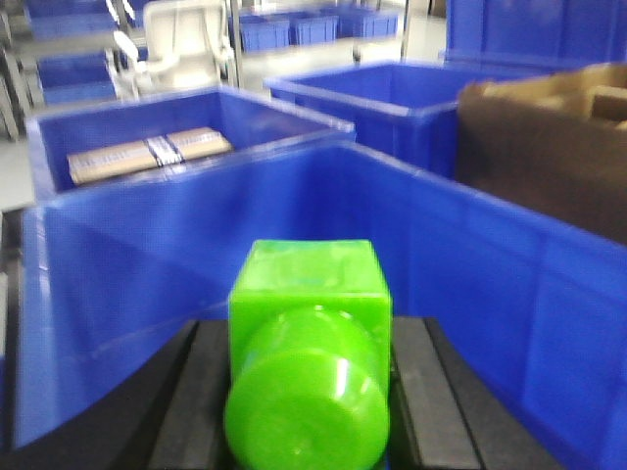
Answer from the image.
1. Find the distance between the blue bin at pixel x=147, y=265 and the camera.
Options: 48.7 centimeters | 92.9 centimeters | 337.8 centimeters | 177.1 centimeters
48.7 centimeters
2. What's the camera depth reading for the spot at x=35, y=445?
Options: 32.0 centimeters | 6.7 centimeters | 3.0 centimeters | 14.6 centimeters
6.7 centimeters
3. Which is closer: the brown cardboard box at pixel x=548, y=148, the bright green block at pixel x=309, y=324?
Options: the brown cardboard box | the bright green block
the bright green block
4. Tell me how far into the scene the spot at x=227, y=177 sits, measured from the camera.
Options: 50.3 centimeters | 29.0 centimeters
50.3 centimeters
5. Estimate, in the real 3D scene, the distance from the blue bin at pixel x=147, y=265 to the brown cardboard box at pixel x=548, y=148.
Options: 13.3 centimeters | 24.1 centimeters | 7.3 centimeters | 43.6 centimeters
43.6 centimeters
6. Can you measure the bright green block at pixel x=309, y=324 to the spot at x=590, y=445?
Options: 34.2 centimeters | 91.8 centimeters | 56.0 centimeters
34.2 centimeters
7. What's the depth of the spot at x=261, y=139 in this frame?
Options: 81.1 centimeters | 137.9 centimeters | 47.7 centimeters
81.1 centimeters
